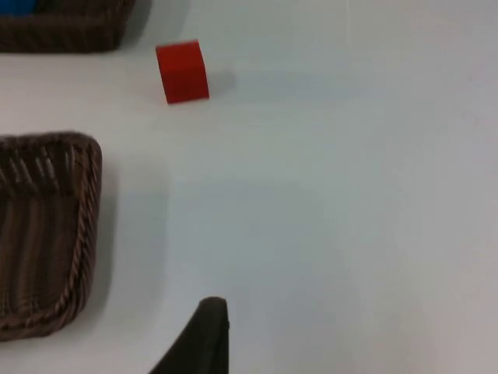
Give me the width of the red cube, please. Give it in m. Roughly is fine. Digits only.
0.05
